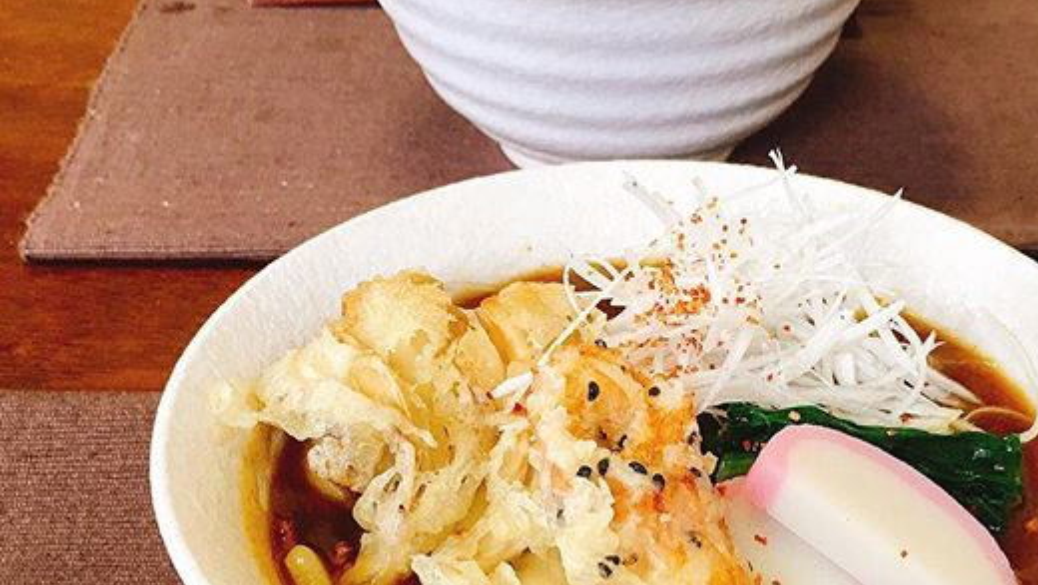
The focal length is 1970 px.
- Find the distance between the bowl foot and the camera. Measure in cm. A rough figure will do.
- The bowl foot sits about 60 cm away.
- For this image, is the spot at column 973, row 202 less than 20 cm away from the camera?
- no
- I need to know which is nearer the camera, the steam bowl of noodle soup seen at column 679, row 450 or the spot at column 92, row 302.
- The steam bowl of noodle soup seen at column 679, row 450 is closer.
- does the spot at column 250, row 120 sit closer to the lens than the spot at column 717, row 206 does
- no
